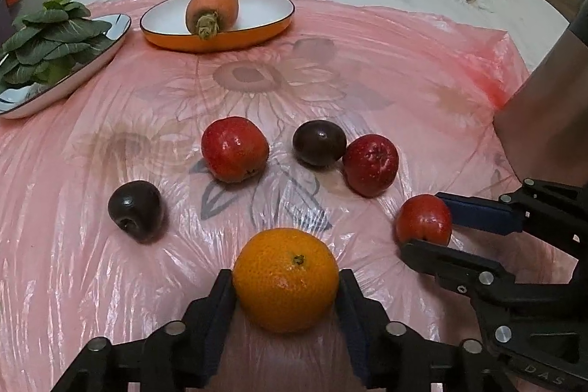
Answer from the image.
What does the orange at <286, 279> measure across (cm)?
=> 4.2
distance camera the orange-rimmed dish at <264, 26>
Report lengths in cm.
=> 20.6
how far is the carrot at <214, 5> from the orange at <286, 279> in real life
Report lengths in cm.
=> 22.3
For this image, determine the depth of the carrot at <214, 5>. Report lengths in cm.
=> 18.0
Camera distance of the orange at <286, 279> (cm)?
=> 9.5
